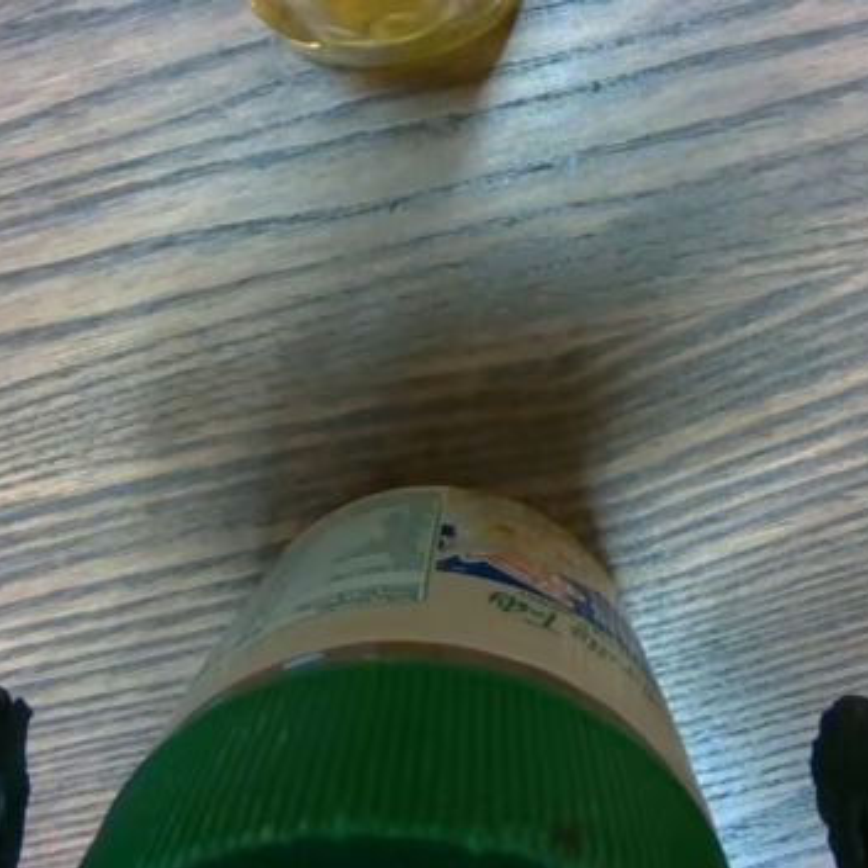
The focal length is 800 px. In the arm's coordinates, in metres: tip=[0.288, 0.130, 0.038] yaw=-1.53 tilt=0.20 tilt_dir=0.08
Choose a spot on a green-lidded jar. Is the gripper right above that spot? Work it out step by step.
Green-lidded jar: pixel (425, 741)
Where the gripper would land: (444, 579)
Error right in the picture ≈ 0.000 m
Error up in the picture ≈ 0.016 m, after correcting for the viewing angle (in raw pixels, the point is below the landing spot)
Picture right, in the arm's axes = (cos(yaw), sin(yaw)) = (cos(-1.53), sin(-1.53)) = (0.041, -0.999)
Picture up, in the arm's axes = (-sin(yaw), cos(yaw)) = (0.999, 0.041)
Move = error right * picture right + error up * picture up = 0.000 * (0.041, -0.999) + 0.016 * (0.999, 0.041) = (0.016, 0.001) m
New position = tip + move = (0.288, 0.130) + (0.016, 0.001) = (0.304, 0.131) m
Distance to move = sqrt(0.016^2 + 0.001^2) = 0.016 m
Lined up (within 0.02 m)? 0.016 < 0.02, so yes
